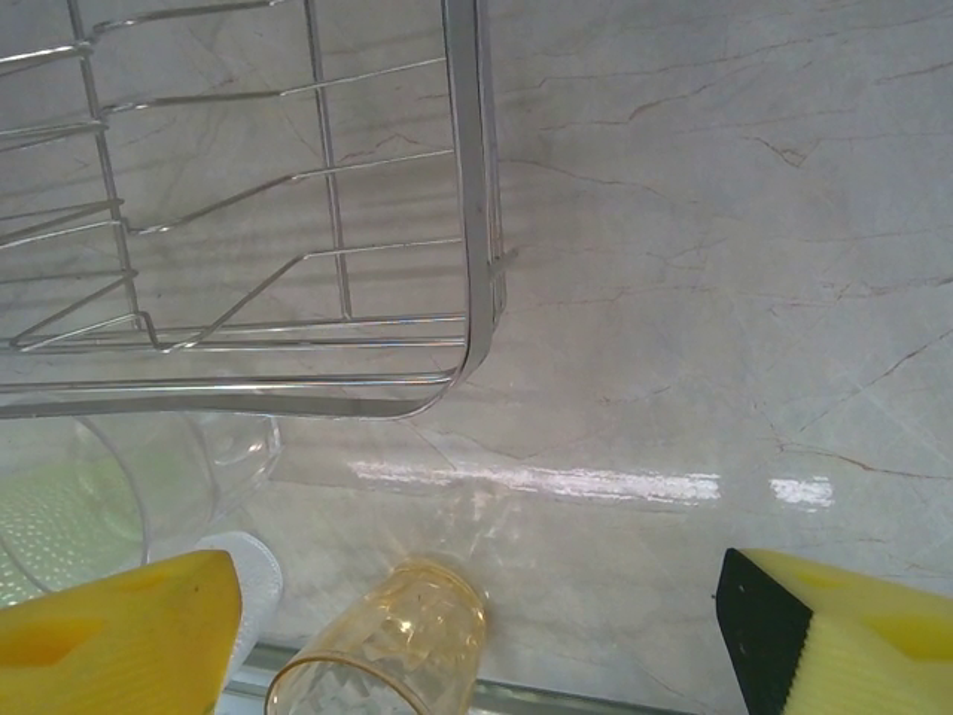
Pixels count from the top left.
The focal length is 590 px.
Prompt: Do the fingers need to come up or go down in the wrist cam's view to aim at the cup near (402, 651)?
Response: Down

Prompt: Distance between end-effector fingertips and the dish rack near (94, 341)? Give it in cm.
Response: 30.0 centimeters

Prompt: Tell me whether the cup near (402, 651) is left or right of the end effector.
Response: Left

Prompt: Determine the axial distance between the fingertips and the cup near (402, 651). Give it in cm.
Response: 7.5 centimeters

